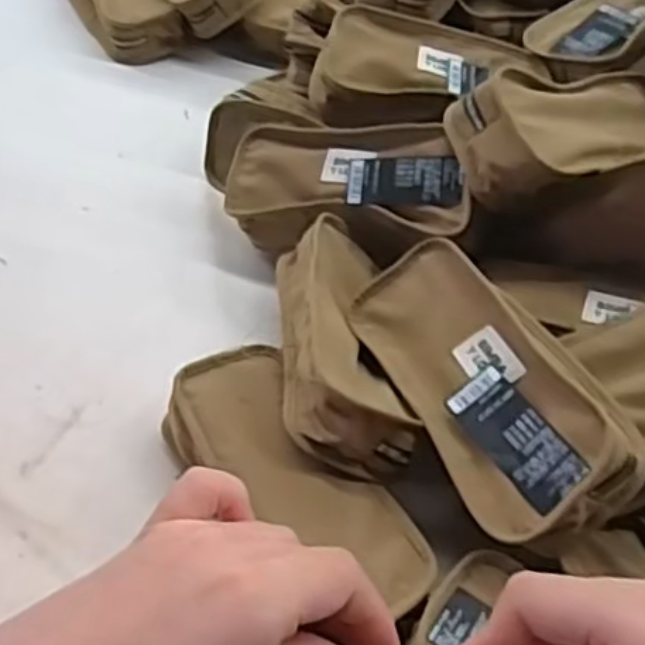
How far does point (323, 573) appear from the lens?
256 millimetres

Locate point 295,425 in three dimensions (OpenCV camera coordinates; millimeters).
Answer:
(-17, 59, 489)

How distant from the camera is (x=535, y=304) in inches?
22.55

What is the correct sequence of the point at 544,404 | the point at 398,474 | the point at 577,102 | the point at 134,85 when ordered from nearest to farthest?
the point at 544,404 → the point at 398,474 → the point at 577,102 → the point at 134,85

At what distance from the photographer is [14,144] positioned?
70.6 cm

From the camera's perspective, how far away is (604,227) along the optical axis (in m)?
0.575

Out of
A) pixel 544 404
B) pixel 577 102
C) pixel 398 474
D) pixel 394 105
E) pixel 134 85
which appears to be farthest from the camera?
pixel 134 85

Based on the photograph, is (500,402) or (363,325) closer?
(500,402)

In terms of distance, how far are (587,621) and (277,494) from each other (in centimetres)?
23.9

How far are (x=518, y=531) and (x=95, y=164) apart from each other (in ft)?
1.535

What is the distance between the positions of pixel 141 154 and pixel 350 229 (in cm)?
24.0

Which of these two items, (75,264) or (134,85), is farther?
(134,85)

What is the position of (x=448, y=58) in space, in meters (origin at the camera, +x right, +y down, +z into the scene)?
(0.103, -0.218, 0.672)

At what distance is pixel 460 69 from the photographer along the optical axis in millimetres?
671

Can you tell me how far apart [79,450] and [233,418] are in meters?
0.110

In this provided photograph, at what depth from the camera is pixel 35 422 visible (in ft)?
1.738

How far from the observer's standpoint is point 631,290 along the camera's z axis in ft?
1.882

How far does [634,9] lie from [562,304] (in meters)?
0.319

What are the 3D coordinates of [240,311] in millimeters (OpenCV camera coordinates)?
(-63, -9, 623)

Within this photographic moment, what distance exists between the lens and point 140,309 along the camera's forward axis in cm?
60.5

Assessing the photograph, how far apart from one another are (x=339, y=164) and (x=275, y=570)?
412mm

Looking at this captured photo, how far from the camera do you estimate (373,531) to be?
467 mm
